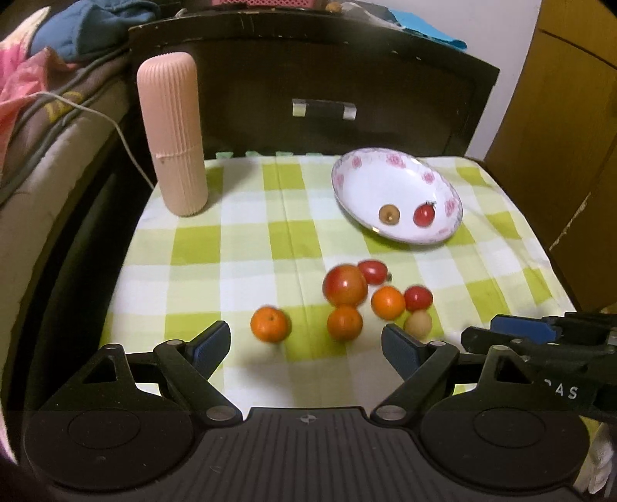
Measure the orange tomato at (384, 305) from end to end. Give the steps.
Actual span ≈ 3.2 cm
Edges: (376, 314), (399, 291)
Span in pixels = √((399 - 376)² + (314 - 291)²) = 33 px
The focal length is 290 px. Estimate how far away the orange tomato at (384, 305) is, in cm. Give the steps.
Depth = focal length × actual span / span in pixels = 290 × 3.2 / 33 = 28.1 cm
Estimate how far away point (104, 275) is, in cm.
26.5
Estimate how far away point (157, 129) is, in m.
0.225
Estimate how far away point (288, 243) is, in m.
0.323
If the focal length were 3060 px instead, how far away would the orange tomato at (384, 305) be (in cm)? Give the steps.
Depth = focal length × actual span / span in pixels = 3060 × 3.2 / 33 = 296.7 cm
